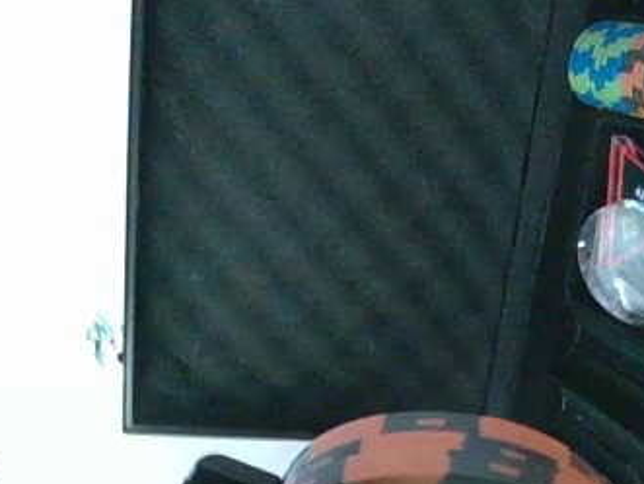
How far does the camera sit from the spot at (154, 109)? Round it. Tell me briefly. 15 inches or so.
How far does the camera sit from the spot at (164, 193)? Round it. Tell me briefly. 16 inches or so.
How far does the camera sit from the spot at (100, 426)? Round it. Tell me briefly. 24 inches or so.
How far does the camera sit from the spot at (358, 269)? Round it. Tell me briefly. 16 inches or so.
How far does the camera sit from the spot at (246, 84)? Round it. Tell me briefly. 15 inches or so.
How far does the camera sit from the spot at (294, 207)? Round it. Tell me briefly. 16 inches or so.
